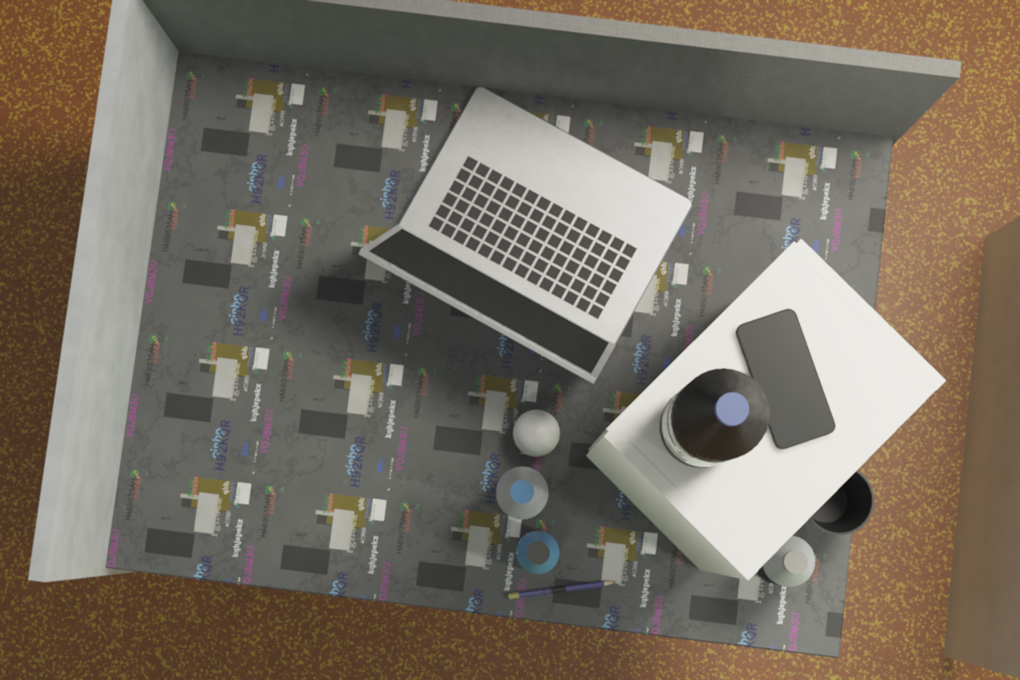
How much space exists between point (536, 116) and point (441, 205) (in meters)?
0.179

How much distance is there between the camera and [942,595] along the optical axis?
3393 mm

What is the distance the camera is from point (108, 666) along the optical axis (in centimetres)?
338.6

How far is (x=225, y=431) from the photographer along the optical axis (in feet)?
8.604

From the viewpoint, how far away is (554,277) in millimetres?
2628

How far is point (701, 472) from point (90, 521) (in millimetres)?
850

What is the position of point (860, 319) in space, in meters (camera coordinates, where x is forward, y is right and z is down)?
(2.090, 0.377, -0.022)

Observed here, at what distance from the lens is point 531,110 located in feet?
8.741

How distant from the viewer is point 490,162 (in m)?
2.645

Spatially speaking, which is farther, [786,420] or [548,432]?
[548,432]

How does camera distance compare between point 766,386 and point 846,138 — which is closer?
point 766,386

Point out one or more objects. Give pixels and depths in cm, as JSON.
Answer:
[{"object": "phone", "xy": [786, 378], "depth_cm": 207.5}]

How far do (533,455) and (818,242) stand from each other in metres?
0.488

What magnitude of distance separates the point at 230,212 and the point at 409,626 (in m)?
1.021

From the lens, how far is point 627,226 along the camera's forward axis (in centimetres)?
263.6

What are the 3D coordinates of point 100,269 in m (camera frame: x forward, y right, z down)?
(2.364, -0.499, -0.086)

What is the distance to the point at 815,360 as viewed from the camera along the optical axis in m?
2.085

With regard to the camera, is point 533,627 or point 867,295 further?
point 533,627
